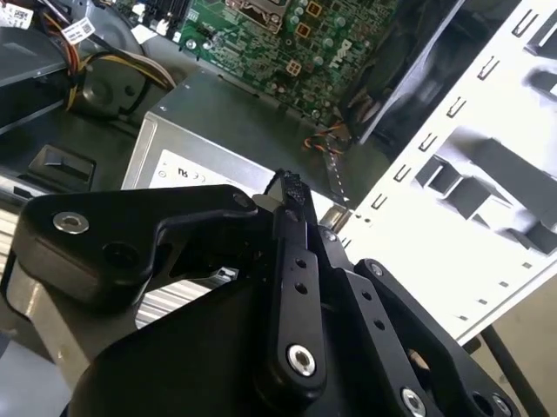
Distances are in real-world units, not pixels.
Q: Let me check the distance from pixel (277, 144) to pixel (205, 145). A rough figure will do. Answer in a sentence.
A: The distance of pixel (277, 144) from pixel (205, 145) is about 7 centimetres.
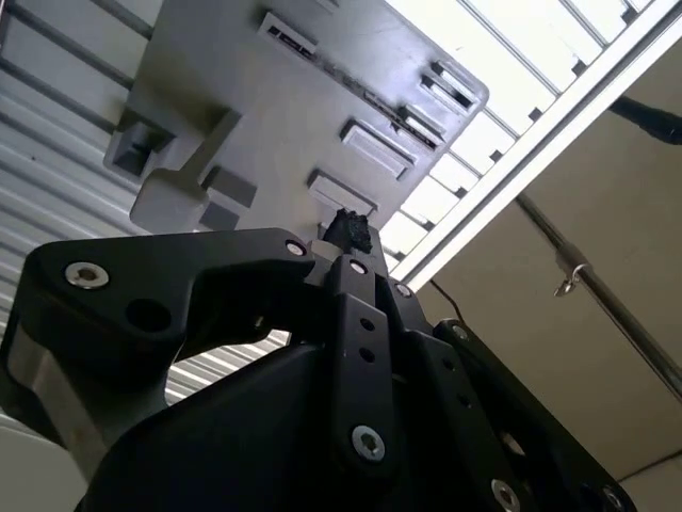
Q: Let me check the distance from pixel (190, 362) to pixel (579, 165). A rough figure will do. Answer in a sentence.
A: The distance of pixel (190, 362) from pixel (579, 165) is about 116 centimetres.
